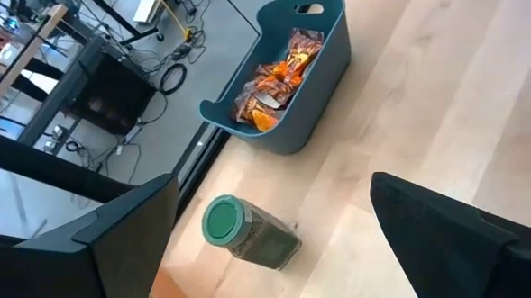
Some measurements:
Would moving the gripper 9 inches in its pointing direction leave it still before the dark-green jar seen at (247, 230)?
no

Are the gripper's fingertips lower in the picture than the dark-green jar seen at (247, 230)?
no

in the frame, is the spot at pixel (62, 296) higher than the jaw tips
no

